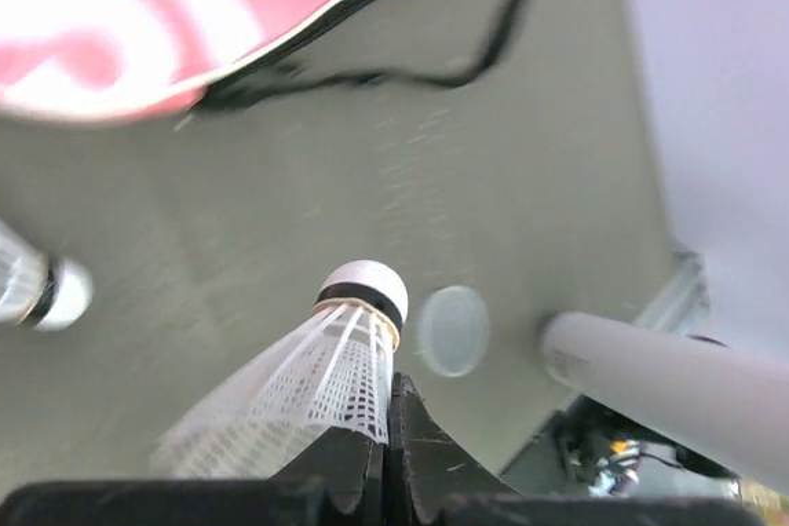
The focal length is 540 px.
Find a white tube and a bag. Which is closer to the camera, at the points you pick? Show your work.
White tube: pixel (744, 409), depth ≈ 31.8 cm
Bag: pixel (46, 54), depth ≈ 20.3 cm
Comparison: 20.3 < 31.8
Closer to the camera: bag
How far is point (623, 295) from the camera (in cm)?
58.9
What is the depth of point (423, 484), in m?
0.076
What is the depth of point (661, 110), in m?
0.660
